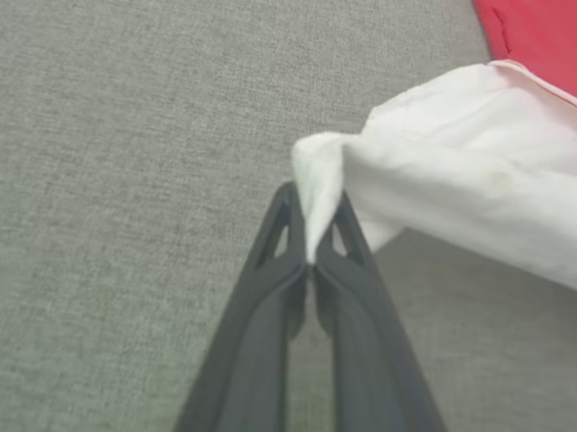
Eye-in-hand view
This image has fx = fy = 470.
Report the depth value at the surface at (x=29, y=418). (Unit: mm)
About 121 millimetres.

Can you estimate how far the surface at (x=529, y=111) is from the surface at (x=29, y=418) in mm?
About 178 millimetres.

Between the surface at (x=286, y=38) and the surface at (x=461, y=261), which is at greater depth?
The surface at (x=286, y=38).

How far is the surface at (x=189, y=63) from me, looking through this camera in mm?
About 184 millimetres.

Check: the surface at (x=313, y=96) nearer than 440 millimetres to camera?
Yes.

If I'm looking through this camera, how far away is the surface at (x=214, y=130) in mm?
About 168 millimetres.

how about the surface at (x=529, y=111), is it farther than 390 millimetres from the camera
No.

